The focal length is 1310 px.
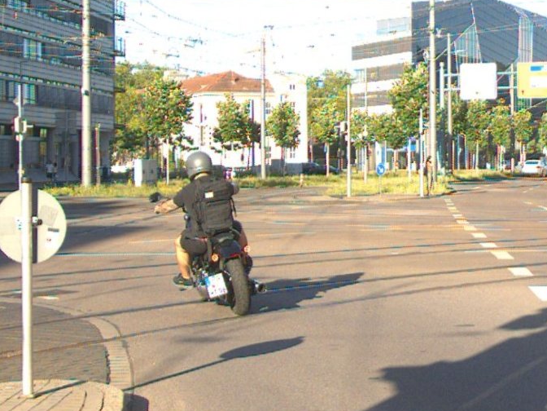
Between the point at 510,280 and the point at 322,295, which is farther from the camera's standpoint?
the point at 510,280

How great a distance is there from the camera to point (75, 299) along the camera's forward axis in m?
15.0

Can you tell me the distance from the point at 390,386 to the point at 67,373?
2.34 meters

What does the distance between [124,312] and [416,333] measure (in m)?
3.59

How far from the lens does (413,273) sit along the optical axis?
1757 centimetres

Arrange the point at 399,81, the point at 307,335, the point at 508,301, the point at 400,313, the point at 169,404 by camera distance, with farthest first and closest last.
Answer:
1. the point at 399,81
2. the point at 508,301
3. the point at 400,313
4. the point at 307,335
5. the point at 169,404

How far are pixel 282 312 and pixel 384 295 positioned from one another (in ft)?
7.35

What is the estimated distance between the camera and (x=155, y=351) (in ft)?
35.5

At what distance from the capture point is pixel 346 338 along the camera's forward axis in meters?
11.2

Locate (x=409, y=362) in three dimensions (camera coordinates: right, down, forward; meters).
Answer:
(1.01, 1.11, 9.81)

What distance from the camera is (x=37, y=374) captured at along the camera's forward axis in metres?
9.52

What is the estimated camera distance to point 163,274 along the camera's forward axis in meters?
18.3

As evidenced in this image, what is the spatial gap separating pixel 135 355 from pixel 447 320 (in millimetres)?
3322

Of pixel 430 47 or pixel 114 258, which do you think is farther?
pixel 430 47

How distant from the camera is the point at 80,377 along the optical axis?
30.9ft

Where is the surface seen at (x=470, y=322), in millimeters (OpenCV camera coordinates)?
(1845, 1053, 12295)

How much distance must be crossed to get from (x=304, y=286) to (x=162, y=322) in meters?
3.63

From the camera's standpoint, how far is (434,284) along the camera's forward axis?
15.9 metres

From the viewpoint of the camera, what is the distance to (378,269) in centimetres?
1828

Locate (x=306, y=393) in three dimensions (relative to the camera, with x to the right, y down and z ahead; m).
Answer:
(0.22, 1.15, 8.57)

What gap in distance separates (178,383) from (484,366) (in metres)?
2.23

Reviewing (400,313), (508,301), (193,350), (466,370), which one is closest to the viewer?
(466,370)

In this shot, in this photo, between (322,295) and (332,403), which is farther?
(322,295)
